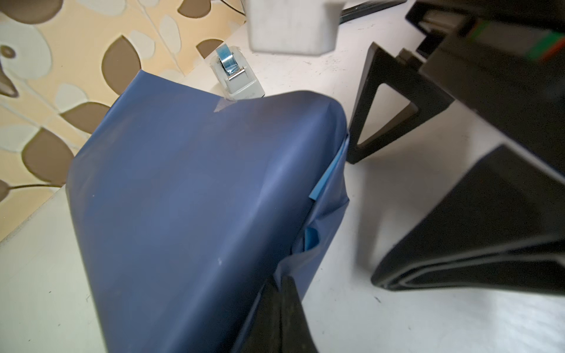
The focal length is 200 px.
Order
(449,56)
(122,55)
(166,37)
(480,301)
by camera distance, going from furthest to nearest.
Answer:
(166,37), (122,55), (480,301), (449,56)

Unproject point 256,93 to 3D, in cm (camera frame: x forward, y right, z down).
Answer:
(30.3, -3.8, -11.9)

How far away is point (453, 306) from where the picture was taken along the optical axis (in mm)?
104

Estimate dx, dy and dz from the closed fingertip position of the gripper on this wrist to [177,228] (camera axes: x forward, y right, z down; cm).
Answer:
(0.8, -5.3, -2.5)

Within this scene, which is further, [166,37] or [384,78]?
[166,37]

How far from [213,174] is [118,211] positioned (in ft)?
0.254

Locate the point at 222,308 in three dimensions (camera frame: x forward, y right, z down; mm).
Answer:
(83, -25, 52)

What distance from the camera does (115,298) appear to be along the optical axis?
9.5cm

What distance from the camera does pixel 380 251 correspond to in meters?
0.130

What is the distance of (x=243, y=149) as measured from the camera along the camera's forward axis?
0.114 meters

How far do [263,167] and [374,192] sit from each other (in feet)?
0.329

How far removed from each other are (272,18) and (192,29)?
2.025ft

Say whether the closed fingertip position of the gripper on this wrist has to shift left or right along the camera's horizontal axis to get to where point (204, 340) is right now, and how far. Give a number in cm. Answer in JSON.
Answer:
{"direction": "left", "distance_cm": 3.0}

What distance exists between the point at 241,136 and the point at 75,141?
49.3 centimetres

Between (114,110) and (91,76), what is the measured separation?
0.301 m

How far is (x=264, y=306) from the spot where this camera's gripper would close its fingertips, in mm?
24

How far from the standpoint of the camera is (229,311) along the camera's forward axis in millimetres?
85

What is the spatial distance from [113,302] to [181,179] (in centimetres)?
6.4

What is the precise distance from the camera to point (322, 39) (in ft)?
0.251

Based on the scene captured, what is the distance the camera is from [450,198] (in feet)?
0.242

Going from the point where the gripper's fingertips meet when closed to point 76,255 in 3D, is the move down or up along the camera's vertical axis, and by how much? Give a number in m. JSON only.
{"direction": "down", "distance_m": 0.040}

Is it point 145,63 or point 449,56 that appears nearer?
point 449,56

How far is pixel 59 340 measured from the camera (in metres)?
0.179

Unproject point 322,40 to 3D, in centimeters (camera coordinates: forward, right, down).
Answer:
(7.7, 1.6, -5.0)

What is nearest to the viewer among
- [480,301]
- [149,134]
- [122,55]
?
[480,301]

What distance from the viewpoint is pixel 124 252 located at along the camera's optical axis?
11.0cm

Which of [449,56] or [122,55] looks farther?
[122,55]
